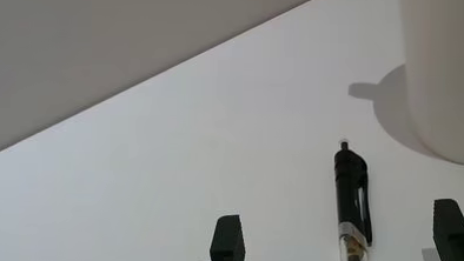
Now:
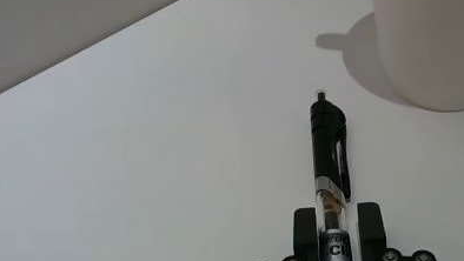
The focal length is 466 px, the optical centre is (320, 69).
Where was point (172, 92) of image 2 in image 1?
[213, 131]
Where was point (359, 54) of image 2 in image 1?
[389, 104]
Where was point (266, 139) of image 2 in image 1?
[299, 181]
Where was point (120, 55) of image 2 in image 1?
[166, 93]
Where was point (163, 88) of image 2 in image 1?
[204, 127]
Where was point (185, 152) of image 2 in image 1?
[223, 189]
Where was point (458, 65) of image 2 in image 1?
out of view
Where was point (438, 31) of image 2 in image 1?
out of view
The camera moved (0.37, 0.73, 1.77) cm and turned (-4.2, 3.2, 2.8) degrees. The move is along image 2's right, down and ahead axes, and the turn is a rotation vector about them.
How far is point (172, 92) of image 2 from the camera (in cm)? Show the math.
Match in image 1: (213, 131)
Lens distortion: small
With the camera's turn undone = (213, 131) rotated by (4.2, -3.2, -2.8) degrees = (188, 103)
Shift in x = 188 − 172 = 16 px
Pixels from centre = 188 − 320 = -132 px
Depth = (focal length × move right − pixels from centre × move ahead) ÷ shift = (466 × 0.37 − (-132) × 1.77) ÷ 16 = (172.42 − (-233.64)) ÷ 16 = 406.06 ÷ 16 = 25.4 cm
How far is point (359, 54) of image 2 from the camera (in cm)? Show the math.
Match in image 1: (389, 104)
Lens distortion: small
With the camera's turn undone = (389, 104) rotated by (4.2, -3.2, -2.8) degrees = (363, 67)
Shift in y = 67 − 54 = 13 px
Pixels from centre = 67 − 69 = -2 px
Depth = (focal length × move down − pixels from centre × move ahead) ÷ shift = (466 × 0.73 − (-2) × 1.77) ÷ 13 = (340.18 − (-3.54)) ÷ 13 = 343.72 ÷ 13 = 26.4 cm
